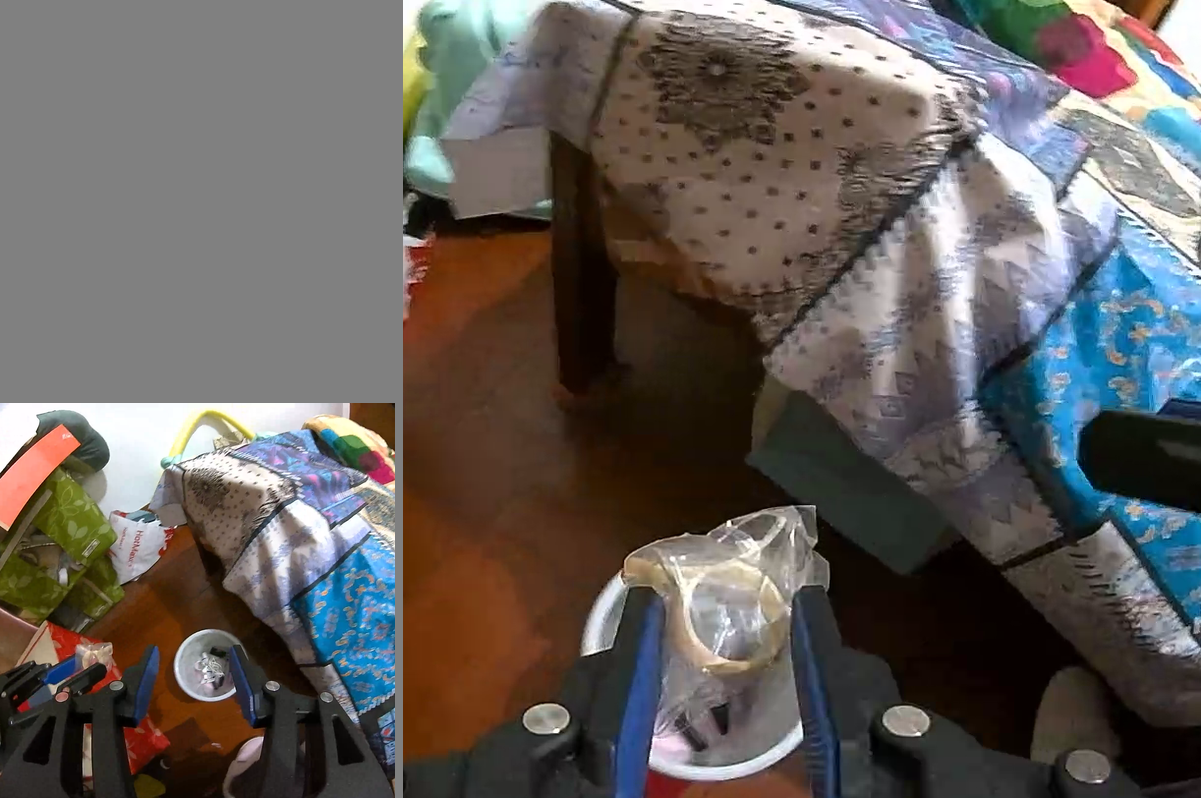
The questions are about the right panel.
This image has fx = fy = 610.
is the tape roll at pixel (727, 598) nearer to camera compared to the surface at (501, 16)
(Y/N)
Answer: Y.
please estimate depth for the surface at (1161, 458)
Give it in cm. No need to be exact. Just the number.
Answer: 10
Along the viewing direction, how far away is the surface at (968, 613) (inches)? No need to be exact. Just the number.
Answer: 26
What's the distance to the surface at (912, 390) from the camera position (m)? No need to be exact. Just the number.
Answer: 0.34
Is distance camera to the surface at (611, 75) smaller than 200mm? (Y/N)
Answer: N.
